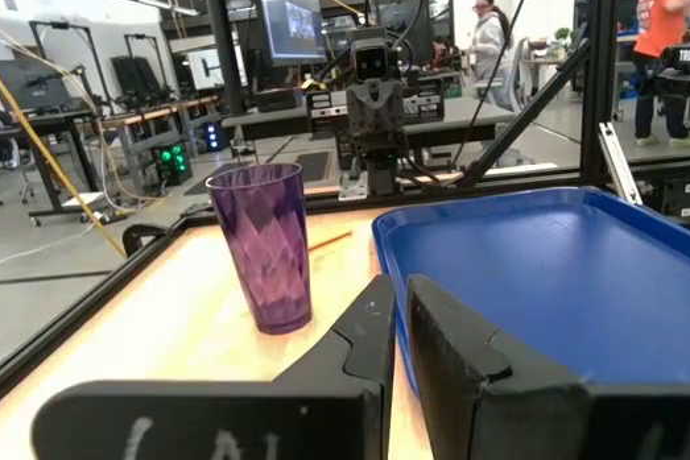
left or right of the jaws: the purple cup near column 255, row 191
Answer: left
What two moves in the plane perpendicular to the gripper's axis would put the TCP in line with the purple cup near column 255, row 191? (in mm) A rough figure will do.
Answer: left by 101; down by 41
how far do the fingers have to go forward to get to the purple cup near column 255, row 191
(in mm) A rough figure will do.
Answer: 258
